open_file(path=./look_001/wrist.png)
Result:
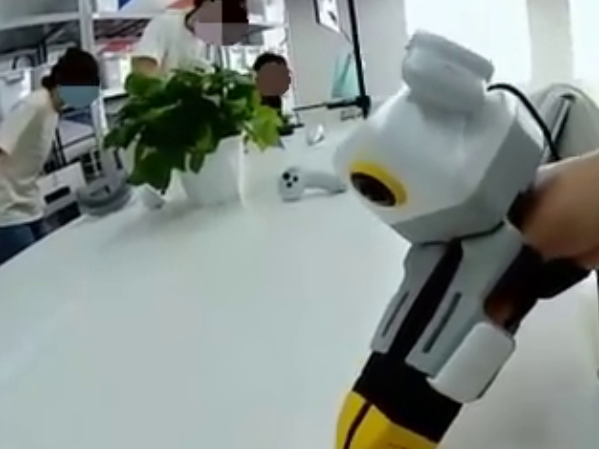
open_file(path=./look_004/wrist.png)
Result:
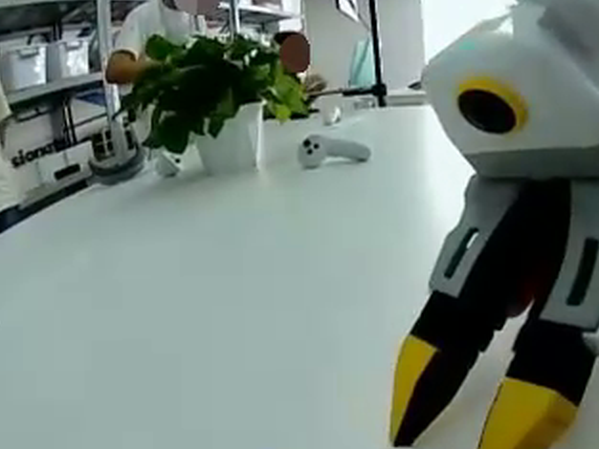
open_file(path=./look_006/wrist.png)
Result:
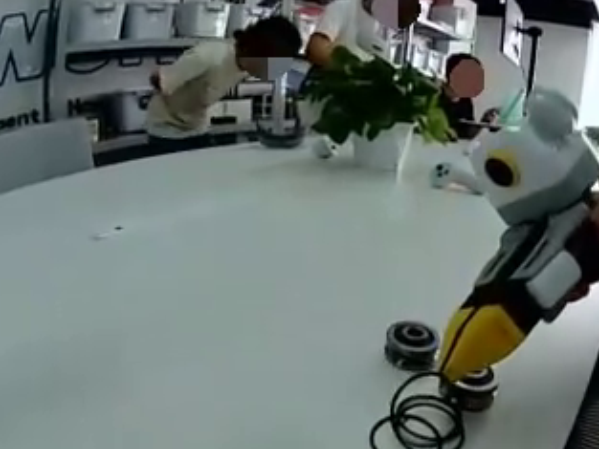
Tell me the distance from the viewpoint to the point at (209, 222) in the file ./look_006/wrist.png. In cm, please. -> approximately 58.3 cm
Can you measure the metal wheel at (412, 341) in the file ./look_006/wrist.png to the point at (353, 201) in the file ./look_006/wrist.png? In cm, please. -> approximately 44.2 cm
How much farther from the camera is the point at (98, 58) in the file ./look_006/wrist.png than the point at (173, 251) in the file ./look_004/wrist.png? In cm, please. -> 177.4 cm
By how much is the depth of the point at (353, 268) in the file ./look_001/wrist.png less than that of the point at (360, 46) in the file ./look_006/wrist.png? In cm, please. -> 115.2 cm
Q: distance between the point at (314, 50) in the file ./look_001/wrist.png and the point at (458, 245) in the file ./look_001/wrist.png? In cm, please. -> approximately 568.1 cm
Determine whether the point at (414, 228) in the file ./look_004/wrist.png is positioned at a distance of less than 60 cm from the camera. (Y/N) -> Y
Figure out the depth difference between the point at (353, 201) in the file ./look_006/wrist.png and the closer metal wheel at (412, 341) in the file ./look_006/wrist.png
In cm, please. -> approximately 42.4 cm
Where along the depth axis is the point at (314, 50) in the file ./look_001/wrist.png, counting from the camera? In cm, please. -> approximately 529.9 cm
